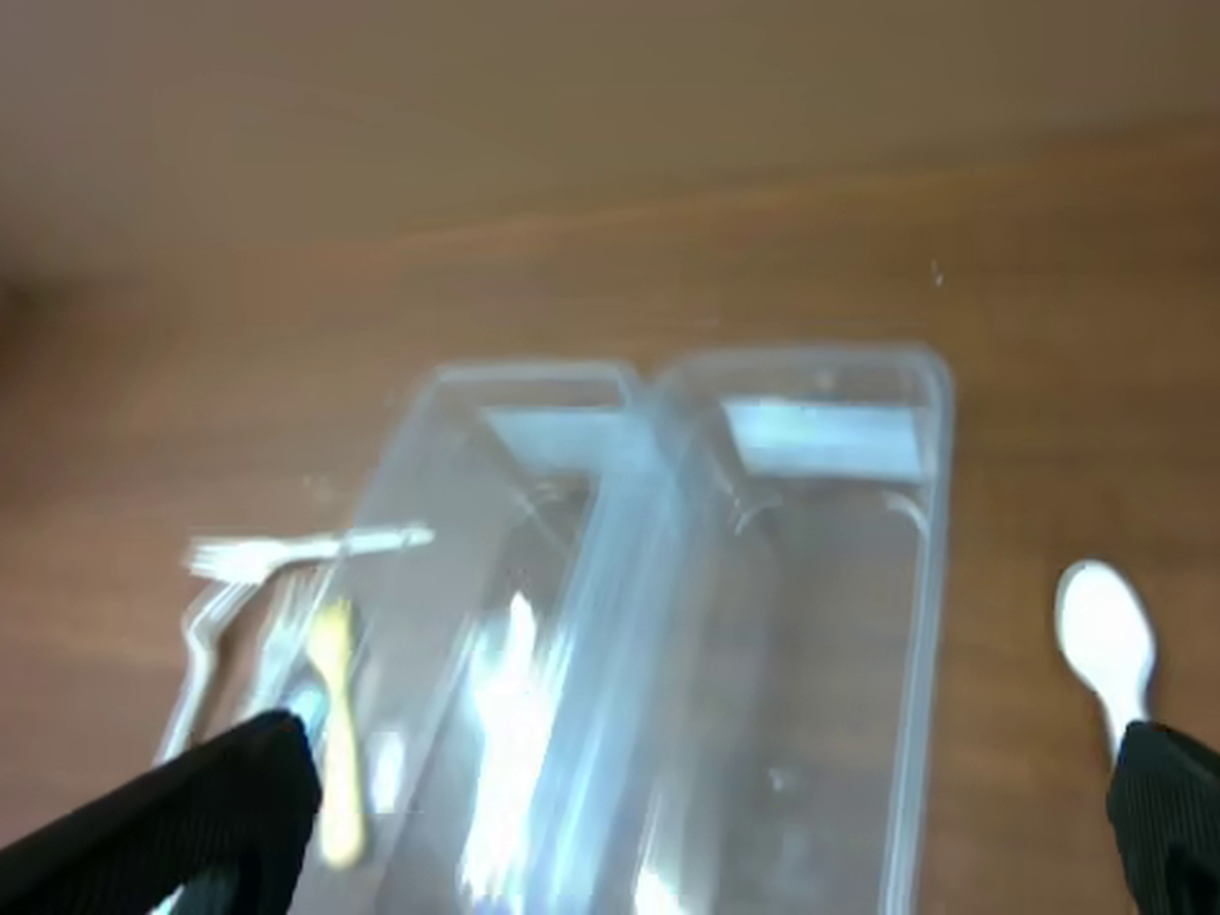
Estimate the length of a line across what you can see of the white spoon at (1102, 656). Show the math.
Actual size ≈ 3.4 cm
Edges: (1073, 670), (1149, 634)
Apparent size = √((1149 − 1073)² + (670 − 634)²) = 84 px
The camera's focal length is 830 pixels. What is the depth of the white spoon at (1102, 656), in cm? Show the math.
Distance = focal length × actual size ÷ apparent size = 830 × 3.4 ÷ 84 = 33.6 cm
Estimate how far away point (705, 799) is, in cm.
36.2
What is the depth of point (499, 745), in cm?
40.7
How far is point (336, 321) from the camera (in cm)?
64.8
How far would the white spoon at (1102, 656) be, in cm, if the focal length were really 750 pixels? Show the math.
Distance = focal length × actual size ÷ apparent size = 750 × 3.4 ÷ 84 = 30.4 cm
